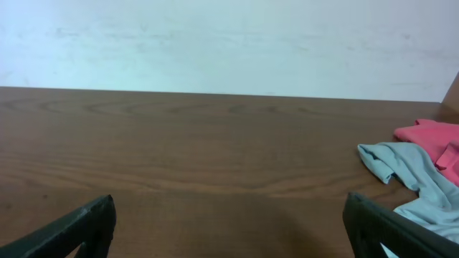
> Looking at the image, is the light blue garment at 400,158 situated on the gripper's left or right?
right
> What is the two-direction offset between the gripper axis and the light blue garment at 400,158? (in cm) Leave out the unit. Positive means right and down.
(26.2, 11.7)
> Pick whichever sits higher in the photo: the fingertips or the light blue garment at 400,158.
the light blue garment at 400,158
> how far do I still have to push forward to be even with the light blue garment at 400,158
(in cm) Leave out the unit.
23.0
